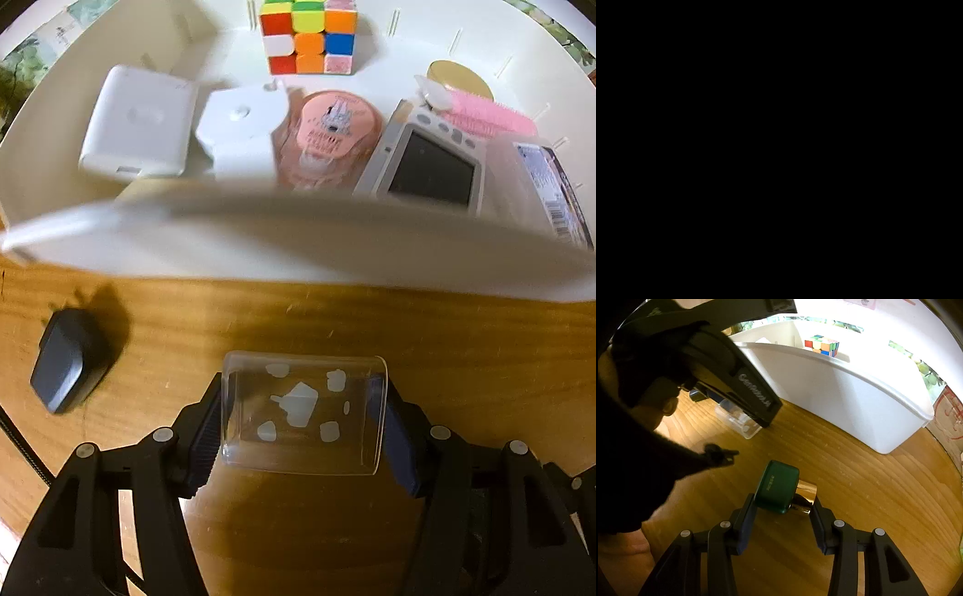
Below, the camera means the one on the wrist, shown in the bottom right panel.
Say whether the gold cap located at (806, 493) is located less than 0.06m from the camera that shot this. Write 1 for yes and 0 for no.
0
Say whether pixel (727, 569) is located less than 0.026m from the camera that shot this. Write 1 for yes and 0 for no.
0
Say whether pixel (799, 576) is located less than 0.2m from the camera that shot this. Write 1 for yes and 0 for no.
1
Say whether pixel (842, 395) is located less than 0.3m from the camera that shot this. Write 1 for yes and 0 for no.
1
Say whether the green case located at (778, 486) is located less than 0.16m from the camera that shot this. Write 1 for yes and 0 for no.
1
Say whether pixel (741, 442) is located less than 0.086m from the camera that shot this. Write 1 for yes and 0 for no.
0
